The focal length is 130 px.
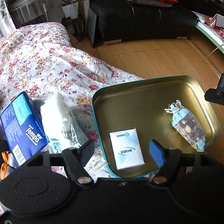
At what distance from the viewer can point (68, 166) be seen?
7.3 centimetres

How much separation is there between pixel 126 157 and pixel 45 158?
172 millimetres

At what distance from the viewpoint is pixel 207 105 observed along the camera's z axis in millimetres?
293

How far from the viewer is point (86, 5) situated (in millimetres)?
854

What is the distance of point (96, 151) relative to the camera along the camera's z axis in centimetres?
25.5

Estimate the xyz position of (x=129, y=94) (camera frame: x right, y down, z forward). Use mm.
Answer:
(44, -45, 322)

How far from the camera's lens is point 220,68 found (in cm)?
91.7

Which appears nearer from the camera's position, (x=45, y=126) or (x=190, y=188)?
(x=190, y=188)

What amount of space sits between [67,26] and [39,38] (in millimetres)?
576

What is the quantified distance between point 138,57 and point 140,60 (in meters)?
0.036

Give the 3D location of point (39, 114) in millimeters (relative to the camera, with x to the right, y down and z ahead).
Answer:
(-161, 6, 253)

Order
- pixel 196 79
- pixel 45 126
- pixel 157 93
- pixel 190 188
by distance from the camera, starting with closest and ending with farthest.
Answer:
pixel 190 188, pixel 45 126, pixel 157 93, pixel 196 79

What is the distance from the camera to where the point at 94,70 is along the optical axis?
39.7cm

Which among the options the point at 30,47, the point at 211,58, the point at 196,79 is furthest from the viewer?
the point at 211,58

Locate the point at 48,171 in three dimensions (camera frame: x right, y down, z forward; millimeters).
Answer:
(-37, 34, 62)

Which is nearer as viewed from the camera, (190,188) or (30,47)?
(190,188)

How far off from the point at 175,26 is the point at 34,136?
1.341 metres

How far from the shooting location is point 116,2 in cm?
74.0

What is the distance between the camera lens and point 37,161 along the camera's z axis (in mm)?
79

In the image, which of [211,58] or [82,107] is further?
[211,58]

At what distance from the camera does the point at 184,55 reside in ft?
3.200

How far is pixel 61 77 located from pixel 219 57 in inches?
63.61

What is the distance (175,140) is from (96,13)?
0.977 metres
